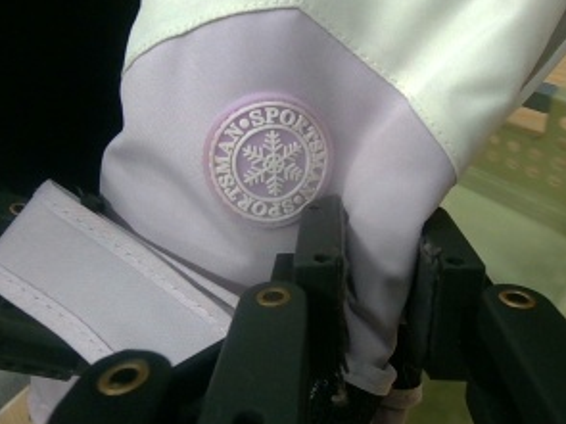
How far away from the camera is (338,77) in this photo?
0.298ft

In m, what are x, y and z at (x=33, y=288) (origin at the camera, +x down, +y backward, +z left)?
(0.018, -0.103, 0.057)

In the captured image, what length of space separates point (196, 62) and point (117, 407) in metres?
0.068

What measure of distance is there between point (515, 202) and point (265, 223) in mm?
240

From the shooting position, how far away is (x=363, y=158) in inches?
3.66

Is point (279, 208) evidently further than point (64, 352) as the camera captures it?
No

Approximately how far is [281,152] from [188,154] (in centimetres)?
2.1

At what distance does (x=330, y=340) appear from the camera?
0.253 feet

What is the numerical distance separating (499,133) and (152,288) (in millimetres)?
248

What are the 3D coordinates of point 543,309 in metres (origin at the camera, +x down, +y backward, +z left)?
(0.016, -0.064, -0.043)

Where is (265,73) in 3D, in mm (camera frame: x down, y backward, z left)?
(-30, -90, 3)

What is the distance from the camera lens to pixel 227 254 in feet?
0.329

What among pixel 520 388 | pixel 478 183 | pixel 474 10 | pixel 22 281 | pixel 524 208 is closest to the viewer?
pixel 520 388

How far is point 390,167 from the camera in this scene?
8.9 centimetres

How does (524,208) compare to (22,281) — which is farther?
(524,208)

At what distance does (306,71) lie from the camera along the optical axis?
90 millimetres

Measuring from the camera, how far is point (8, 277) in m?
0.110

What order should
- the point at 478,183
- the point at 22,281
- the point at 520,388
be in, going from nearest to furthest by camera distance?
1. the point at 520,388
2. the point at 22,281
3. the point at 478,183

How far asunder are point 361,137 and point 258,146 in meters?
0.023

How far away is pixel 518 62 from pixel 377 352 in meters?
0.069

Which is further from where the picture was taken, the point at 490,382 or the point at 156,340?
the point at 156,340

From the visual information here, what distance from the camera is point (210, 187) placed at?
0.319 feet

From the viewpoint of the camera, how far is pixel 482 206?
281mm
